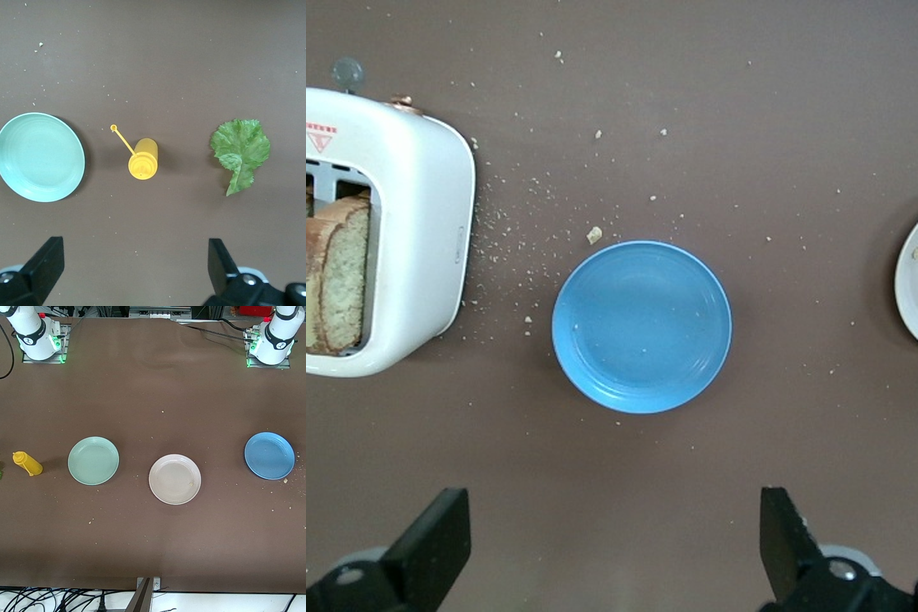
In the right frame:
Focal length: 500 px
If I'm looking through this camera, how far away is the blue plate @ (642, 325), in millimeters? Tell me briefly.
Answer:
Seen from the camera, the blue plate @ (642, 325) lies at a depth of 567 millimeters.
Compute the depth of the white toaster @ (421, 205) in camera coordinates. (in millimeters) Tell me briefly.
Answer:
The distance between the lens and the white toaster @ (421, 205) is 405 millimeters.
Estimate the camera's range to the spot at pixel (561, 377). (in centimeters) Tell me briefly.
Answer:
The z-distance from the camera to the spot at pixel (561, 377) is 58.9 centimeters.
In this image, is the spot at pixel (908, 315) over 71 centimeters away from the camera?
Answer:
Nope
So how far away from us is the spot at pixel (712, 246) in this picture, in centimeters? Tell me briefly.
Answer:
In this image, the depth of the spot at pixel (712, 246) is roughly 55.1 centimeters.
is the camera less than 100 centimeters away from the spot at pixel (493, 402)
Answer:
Yep
